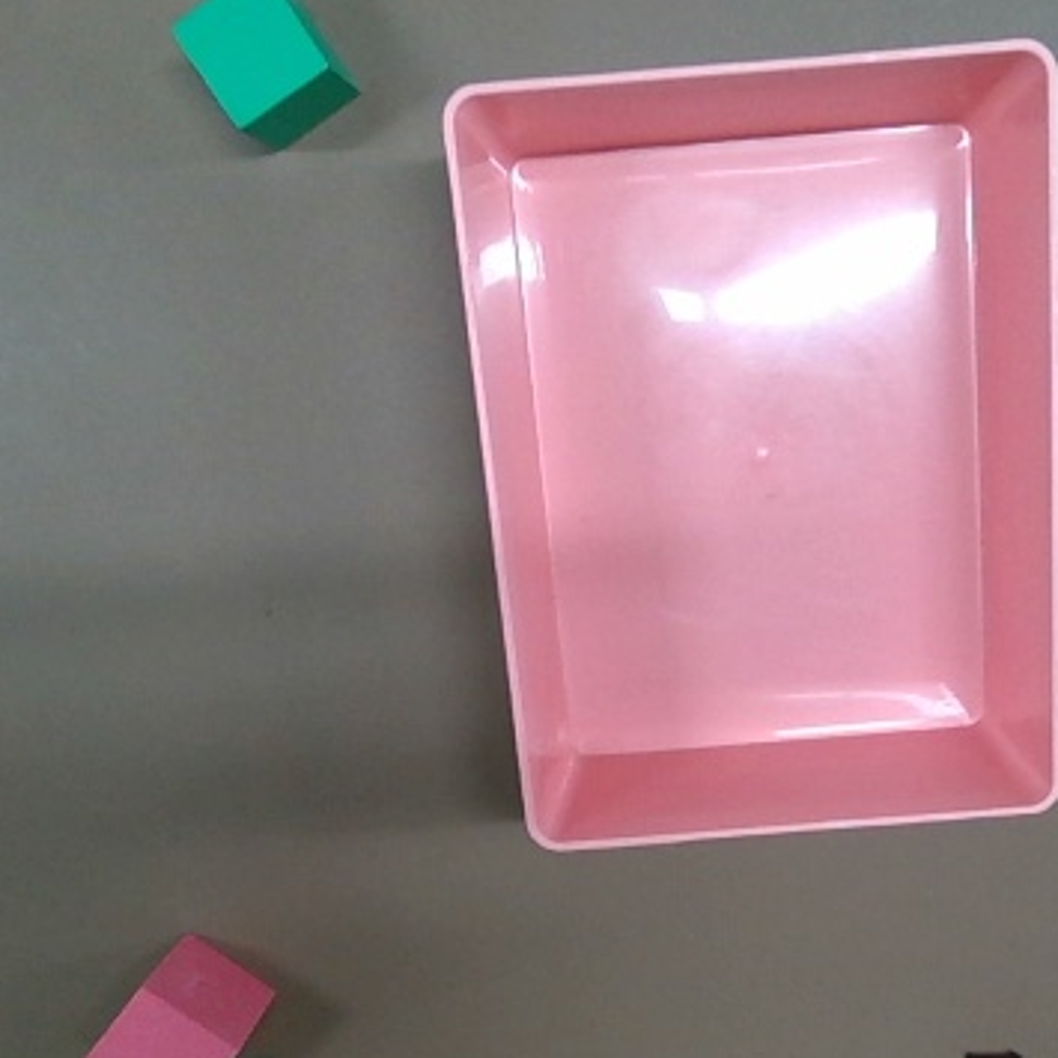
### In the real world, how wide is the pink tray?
I'd put it at 24.2 centimetres.

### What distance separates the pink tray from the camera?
About 55.3 centimetres from the camera.

